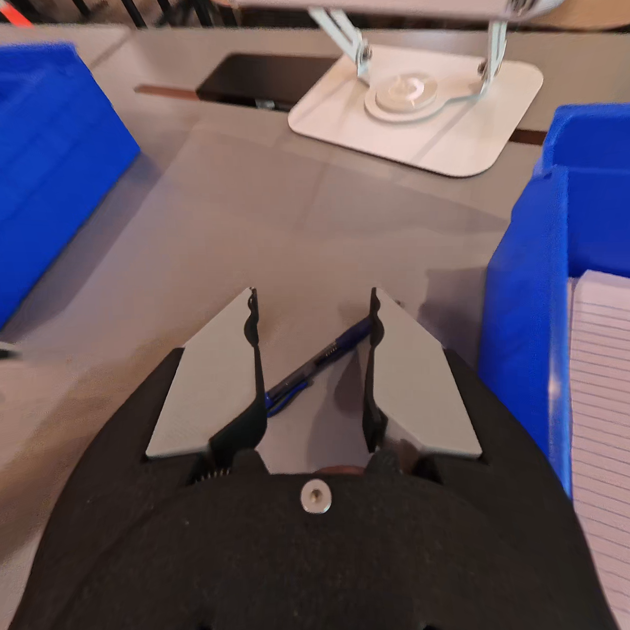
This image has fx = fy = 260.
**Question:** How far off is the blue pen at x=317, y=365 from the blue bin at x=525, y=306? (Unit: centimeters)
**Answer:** 12.3cm

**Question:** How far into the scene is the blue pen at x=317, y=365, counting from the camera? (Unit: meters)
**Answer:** 0.189m

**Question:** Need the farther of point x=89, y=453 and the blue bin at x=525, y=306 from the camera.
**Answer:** The blue bin at x=525, y=306

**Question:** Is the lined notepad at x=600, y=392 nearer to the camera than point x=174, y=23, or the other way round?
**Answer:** The lined notepad at x=600, y=392

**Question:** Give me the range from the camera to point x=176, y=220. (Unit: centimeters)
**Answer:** 27.8cm

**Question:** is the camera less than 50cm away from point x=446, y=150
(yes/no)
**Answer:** Yes

